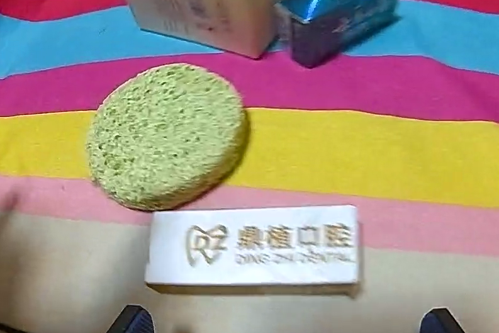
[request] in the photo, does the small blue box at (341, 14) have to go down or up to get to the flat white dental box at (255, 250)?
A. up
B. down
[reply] B.
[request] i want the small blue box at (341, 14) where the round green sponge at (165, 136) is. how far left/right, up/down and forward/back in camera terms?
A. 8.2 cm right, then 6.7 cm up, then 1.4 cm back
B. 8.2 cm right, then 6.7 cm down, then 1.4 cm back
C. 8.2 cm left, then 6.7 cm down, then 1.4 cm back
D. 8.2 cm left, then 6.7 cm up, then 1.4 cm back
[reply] C.
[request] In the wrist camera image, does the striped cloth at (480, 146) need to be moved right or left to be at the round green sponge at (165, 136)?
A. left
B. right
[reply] A.
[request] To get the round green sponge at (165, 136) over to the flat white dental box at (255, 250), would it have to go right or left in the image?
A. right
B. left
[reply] A.
